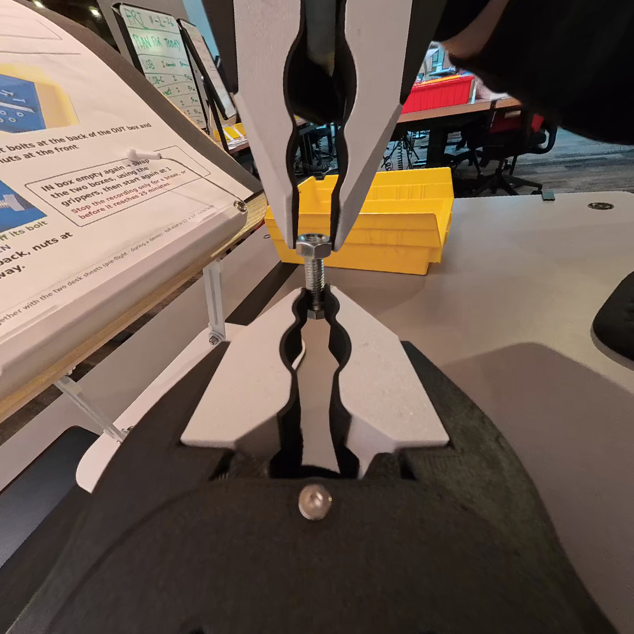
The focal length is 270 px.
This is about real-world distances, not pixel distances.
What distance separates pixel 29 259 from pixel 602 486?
394 millimetres

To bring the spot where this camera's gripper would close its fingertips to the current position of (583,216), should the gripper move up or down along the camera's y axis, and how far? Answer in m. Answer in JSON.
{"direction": "up", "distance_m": 0.162}

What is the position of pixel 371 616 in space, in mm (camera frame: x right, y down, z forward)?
(8, 42, 37)

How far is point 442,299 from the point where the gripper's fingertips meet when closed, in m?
0.28

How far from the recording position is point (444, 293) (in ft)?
1.23

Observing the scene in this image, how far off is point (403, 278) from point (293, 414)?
0.38 metres

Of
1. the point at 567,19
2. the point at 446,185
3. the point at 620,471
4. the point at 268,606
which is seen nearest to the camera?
the point at 268,606

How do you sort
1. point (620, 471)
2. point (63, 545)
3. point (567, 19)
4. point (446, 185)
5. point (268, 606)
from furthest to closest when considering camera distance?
point (446, 185)
point (63, 545)
point (620, 471)
point (567, 19)
point (268, 606)

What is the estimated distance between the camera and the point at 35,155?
176 mm

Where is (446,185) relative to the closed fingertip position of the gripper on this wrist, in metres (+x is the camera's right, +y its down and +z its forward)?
(0.237, -0.225, 0.336)

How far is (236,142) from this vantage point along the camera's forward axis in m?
2.21

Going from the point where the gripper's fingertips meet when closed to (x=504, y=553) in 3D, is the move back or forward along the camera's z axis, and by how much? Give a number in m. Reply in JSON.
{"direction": "back", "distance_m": 0.109}

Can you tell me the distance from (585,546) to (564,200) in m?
0.61

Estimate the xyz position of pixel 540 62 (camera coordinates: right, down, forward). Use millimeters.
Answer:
(149, -169, 177)

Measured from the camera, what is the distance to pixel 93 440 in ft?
0.93

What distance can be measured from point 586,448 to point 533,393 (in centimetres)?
5.1

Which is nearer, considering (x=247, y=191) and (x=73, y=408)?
(x=247, y=191)

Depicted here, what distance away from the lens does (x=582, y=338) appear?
0.929 ft

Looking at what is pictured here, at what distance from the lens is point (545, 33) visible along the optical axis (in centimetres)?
16.6

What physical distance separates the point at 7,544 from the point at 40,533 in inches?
1.01

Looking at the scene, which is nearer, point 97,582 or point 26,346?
point 97,582

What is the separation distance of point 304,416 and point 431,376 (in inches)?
8.18

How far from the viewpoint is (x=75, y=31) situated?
243 mm

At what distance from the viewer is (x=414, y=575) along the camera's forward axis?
0.134ft

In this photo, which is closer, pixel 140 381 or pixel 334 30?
pixel 334 30

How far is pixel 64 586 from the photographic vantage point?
1.68 inches

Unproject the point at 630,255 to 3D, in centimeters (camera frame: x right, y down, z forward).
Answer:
(43.8, -8.6, 37.2)
